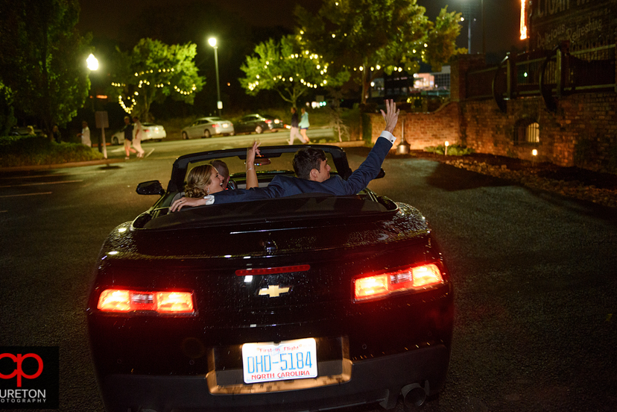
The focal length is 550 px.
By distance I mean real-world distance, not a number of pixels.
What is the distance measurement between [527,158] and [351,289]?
13.6 metres

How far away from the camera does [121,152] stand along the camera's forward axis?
2851 cm

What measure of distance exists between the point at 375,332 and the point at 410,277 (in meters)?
0.33

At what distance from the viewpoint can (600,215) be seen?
26.9 ft

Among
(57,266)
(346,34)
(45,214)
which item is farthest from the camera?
(346,34)

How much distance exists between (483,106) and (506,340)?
14779 mm

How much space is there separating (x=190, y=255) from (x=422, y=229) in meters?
1.21

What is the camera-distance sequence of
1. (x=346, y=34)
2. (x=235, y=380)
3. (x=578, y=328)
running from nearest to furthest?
1. (x=235, y=380)
2. (x=578, y=328)
3. (x=346, y=34)

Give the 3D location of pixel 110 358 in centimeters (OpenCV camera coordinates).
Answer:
(-91, 70, 253)

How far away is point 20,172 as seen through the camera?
67.4ft

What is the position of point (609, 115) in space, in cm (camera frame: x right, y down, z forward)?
(618, -186, 1135)

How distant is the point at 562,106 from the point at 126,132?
55.6ft

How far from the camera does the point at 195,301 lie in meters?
2.48

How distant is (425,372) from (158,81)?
53576 millimetres

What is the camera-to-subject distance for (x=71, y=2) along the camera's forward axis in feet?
80.9

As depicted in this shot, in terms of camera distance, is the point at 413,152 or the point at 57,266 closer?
the point at 57,266

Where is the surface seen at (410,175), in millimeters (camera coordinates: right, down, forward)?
(2524, -750, 13725)

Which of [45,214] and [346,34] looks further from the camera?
[346,34]

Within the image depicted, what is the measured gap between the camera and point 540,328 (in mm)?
4200

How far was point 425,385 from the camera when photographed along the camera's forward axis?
8.91ft

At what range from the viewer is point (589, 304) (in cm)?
465

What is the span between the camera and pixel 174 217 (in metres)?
3.06

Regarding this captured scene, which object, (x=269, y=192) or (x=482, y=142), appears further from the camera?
(x=482, y=142)
